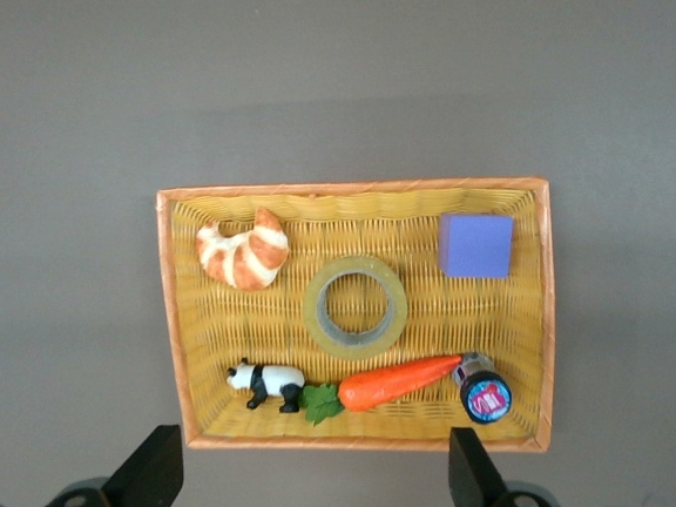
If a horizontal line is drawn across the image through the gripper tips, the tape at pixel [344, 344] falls above it.
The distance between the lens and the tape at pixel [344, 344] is 0.494m.
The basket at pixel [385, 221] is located 0.381m from the end effector's fingertips.
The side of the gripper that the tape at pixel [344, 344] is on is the right.
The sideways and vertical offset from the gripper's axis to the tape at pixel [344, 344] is 0.010m to the right and 0.034m down.
